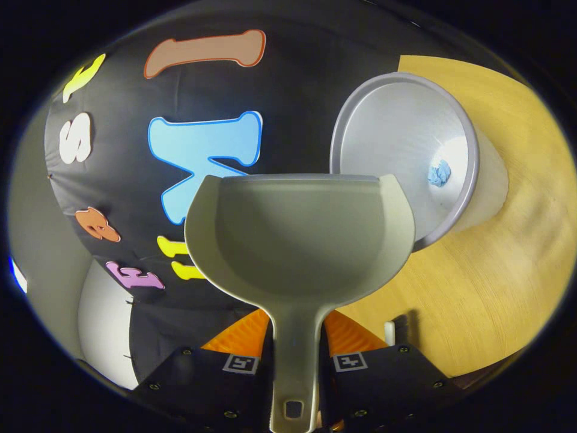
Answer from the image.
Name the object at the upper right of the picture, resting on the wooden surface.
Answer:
It is a round, light grey bin-like container.
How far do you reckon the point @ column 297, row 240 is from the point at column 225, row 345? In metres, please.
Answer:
0.089 m.
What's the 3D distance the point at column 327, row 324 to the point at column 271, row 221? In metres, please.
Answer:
0.088 m.
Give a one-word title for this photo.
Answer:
Scoop
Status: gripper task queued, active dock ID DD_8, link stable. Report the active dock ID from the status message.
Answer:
The active dock ID is DD_8.
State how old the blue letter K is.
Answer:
The photo can't show how old the letter is, so I can't tell.
